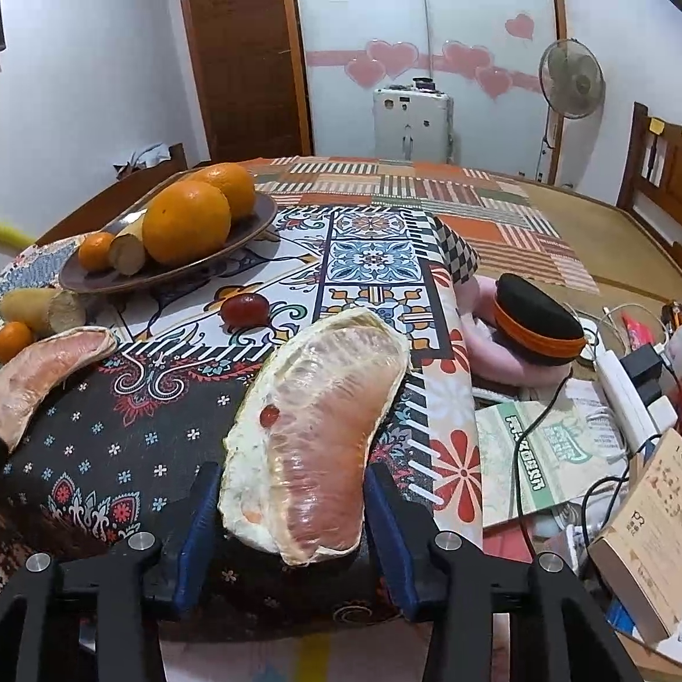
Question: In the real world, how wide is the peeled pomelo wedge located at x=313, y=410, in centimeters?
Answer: 4.9 cm

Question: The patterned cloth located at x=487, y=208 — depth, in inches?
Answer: 29.6 in

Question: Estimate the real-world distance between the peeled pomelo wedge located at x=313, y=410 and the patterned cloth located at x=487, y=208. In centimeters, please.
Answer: 92.7 cm

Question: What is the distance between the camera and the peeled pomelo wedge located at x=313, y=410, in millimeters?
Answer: 128 mm

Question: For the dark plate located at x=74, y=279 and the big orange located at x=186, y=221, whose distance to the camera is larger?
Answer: the dark plate

